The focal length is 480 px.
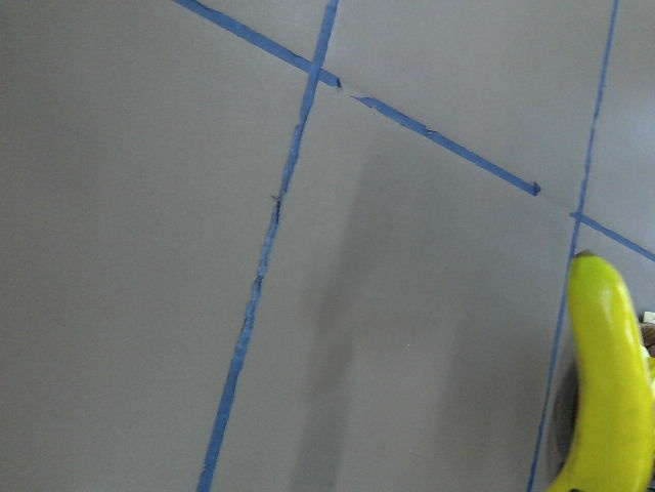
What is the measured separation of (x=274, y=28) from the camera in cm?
36.4

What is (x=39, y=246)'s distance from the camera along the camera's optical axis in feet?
0.927

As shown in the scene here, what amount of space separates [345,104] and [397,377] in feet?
0.807

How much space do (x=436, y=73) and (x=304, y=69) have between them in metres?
0.148

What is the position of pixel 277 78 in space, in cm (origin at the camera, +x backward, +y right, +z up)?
(-36.6, -3.9, 13.1)

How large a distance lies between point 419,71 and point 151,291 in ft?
1.010

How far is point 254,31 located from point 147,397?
10.69 inches

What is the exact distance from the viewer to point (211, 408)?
0.340 metres

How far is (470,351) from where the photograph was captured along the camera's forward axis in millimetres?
486

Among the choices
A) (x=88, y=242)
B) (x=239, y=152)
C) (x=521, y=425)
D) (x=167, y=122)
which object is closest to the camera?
(x=88, y=242)

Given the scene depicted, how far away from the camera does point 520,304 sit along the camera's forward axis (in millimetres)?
529

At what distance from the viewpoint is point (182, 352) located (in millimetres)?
329

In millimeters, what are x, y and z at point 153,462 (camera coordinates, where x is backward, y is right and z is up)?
(-318, -117, -143)

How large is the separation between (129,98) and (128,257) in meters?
0.103

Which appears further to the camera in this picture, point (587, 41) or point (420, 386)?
point (587, 41)

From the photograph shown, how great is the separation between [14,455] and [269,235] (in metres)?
0.210

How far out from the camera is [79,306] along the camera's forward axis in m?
0.295

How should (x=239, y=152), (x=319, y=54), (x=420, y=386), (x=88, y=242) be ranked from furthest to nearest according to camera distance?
(x=420, y=386)
(x=319, y=54)
(x=239, y=152)
(x=88, y=242)

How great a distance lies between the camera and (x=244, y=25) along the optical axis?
351mm

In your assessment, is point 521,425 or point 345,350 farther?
point 521,425

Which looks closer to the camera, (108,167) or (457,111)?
(108,167)

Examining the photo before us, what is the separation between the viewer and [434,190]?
45.7 cm

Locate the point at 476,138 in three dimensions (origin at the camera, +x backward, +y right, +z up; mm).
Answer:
(-488, 152, 112)
